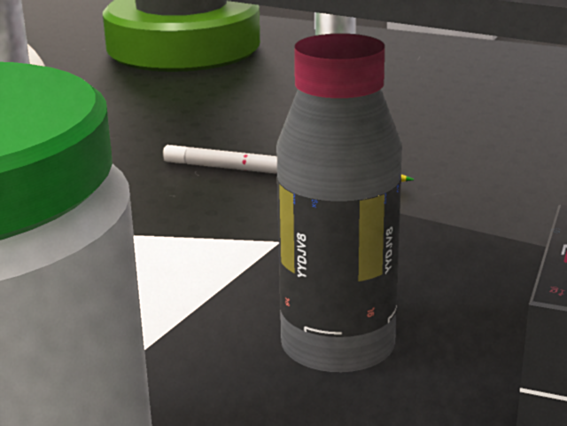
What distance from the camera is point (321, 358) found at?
1.174 ft

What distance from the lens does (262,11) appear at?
3.823 metres

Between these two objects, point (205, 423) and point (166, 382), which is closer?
point (205, 423)

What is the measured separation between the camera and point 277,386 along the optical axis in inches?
13.86

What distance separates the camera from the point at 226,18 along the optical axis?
2.304 ft

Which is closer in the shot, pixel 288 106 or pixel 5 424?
pixel 5 424

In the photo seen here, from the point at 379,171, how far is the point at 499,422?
0.304ft

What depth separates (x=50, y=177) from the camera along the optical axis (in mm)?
172

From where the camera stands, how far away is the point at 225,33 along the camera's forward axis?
0.702m

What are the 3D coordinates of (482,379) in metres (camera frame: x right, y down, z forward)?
(0.071, 0.059, 0.353)

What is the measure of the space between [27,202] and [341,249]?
0.590ft

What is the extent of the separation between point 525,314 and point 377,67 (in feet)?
0.424

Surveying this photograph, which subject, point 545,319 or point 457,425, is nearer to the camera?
point 545,319

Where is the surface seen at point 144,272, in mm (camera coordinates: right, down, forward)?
(-62, 27, 443)

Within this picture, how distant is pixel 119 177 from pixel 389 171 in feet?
0.484

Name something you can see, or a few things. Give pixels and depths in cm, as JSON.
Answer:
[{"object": "bottle", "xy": [338, 207], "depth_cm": 33.0}]

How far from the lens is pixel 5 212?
0.167 m

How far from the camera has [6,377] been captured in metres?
0.176
